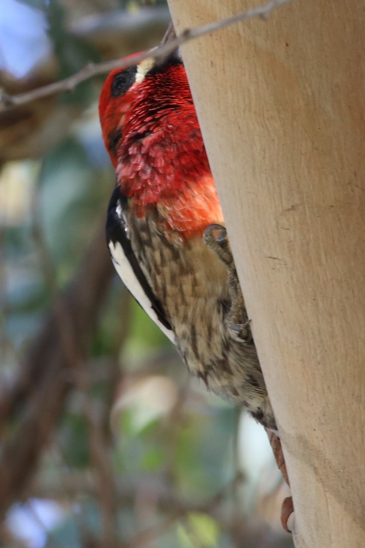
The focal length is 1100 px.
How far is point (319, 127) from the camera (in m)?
0.306
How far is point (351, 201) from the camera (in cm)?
31.0
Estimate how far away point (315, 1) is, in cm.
29.9
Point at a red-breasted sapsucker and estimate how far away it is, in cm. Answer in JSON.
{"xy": [175, 230], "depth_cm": 40.7}
